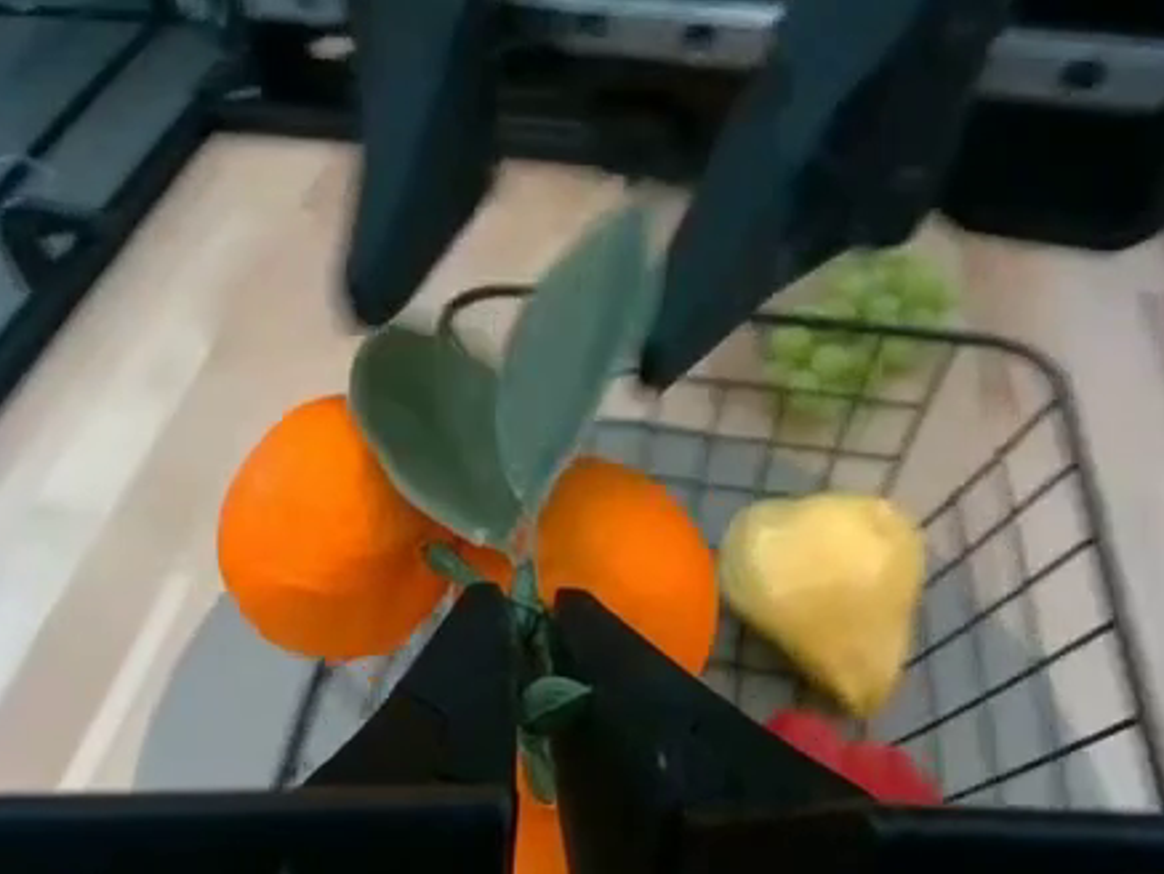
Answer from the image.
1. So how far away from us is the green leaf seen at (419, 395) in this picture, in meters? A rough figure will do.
I'd say 0.15 m.
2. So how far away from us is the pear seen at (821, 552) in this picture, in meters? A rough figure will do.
I'd say 0.34 m.
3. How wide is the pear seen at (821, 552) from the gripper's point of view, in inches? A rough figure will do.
roughly 3 in
